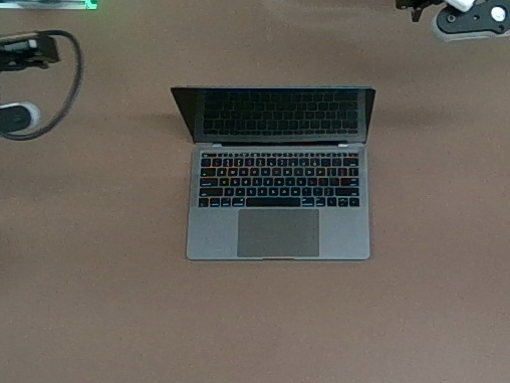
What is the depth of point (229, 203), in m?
1.118
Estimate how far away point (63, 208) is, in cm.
111.9
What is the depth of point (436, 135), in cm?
117.1
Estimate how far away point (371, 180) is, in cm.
113.8
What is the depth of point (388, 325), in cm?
105.6
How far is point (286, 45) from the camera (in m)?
1.217
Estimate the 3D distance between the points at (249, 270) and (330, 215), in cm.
16.6
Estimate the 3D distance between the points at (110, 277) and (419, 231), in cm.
52.2
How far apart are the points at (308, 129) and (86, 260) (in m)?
0.440
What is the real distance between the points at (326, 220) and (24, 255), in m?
0.510
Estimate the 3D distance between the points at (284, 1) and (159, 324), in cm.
64.6
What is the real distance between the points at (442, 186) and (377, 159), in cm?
12.1
